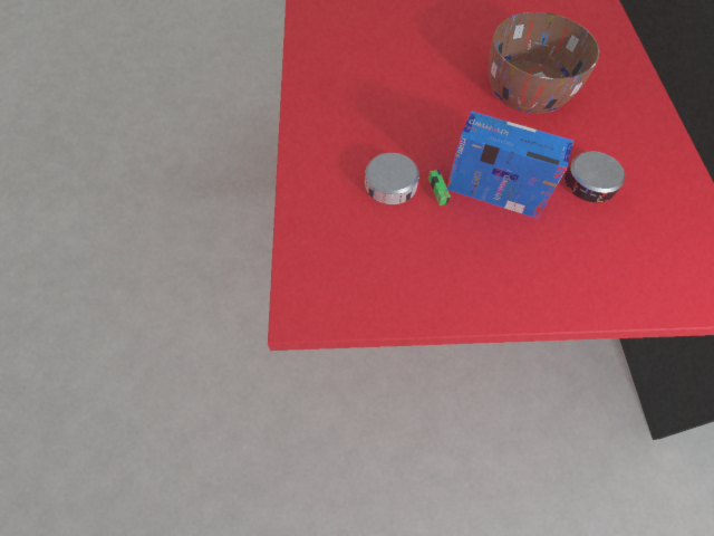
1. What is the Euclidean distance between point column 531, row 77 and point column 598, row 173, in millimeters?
192
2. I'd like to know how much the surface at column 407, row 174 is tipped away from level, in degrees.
0
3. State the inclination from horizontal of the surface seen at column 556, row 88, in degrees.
87
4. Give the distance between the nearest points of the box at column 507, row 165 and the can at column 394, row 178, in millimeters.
48
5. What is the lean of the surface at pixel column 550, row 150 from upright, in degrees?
90
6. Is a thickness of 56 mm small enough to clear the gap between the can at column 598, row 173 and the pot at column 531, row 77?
Yes.
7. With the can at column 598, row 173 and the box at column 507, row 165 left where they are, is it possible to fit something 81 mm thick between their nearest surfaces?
No.
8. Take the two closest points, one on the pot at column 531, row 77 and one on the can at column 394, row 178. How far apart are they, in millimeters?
230
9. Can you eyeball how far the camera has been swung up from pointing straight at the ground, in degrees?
29
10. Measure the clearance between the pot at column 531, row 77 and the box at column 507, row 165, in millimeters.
150
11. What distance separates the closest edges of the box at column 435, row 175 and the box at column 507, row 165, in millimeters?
6
